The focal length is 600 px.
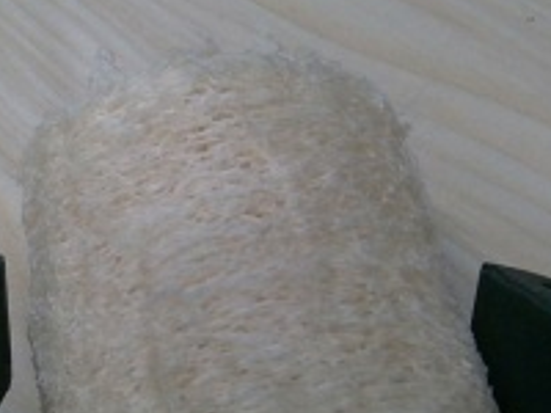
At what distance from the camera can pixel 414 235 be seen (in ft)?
0.24

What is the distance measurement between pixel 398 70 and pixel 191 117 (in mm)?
100

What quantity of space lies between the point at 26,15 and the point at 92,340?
0.397 ft

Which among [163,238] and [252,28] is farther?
[252,28]

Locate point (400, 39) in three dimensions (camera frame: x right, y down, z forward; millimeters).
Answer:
(32, -44, 169)

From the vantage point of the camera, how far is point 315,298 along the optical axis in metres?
0.07

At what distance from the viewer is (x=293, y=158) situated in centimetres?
7.6

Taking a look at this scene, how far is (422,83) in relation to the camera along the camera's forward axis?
163 mm

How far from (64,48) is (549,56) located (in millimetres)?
127

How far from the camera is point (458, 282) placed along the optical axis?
0.14 m

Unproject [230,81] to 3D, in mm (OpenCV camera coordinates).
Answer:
(-6, -16, 78)

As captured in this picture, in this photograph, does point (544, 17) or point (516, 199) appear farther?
point (544, 17)

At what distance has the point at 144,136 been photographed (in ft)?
0.24

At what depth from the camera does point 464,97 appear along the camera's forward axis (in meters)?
0.16

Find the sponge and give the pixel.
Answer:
(257,373)

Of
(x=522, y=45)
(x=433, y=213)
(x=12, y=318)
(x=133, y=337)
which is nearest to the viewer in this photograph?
(x=133, y=337)

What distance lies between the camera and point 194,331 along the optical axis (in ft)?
0.22

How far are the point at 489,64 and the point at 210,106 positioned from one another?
11.4cm
